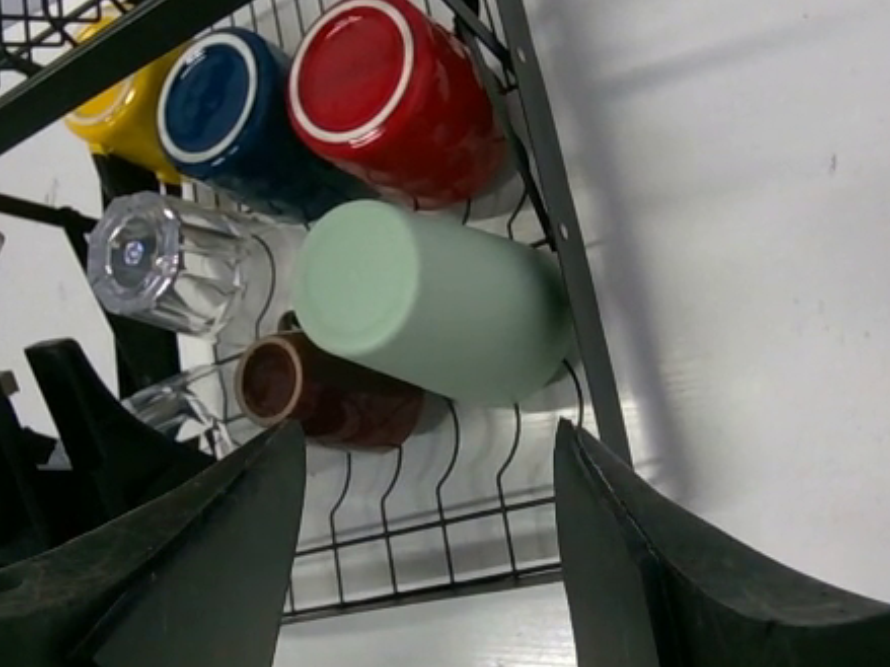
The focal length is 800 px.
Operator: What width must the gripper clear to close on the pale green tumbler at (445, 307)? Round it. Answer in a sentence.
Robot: In reality, the pale green tumbler at (445, 307) is 7 centimeters wide.
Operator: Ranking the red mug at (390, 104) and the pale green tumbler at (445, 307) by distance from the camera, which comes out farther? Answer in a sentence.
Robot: Seen from the camera, of the red mug at (390, 104) and the pale green tumbler at (445, 307) the further one is the red mug.
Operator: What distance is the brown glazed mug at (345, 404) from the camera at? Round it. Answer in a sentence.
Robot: The estimated depth of the brown glazed mug at (345, 404) from the camera is 38 centimeters.
